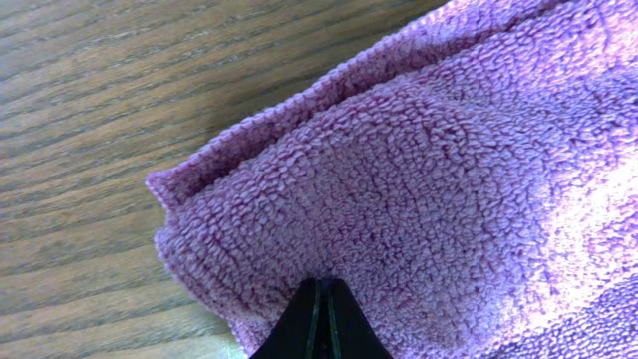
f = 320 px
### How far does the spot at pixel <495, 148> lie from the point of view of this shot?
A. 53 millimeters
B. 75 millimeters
B

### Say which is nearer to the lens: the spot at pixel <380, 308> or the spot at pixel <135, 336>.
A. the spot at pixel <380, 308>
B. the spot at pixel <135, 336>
A

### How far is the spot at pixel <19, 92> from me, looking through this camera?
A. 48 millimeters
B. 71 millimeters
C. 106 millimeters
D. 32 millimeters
C

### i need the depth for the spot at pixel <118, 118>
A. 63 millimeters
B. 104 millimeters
B

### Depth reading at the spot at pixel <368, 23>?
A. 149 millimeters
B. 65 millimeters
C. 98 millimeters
C

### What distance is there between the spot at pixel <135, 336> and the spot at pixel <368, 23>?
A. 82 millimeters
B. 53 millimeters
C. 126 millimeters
C

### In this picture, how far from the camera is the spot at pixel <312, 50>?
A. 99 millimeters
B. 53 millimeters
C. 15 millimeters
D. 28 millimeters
A

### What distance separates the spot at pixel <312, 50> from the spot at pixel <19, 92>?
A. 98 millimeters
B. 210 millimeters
A

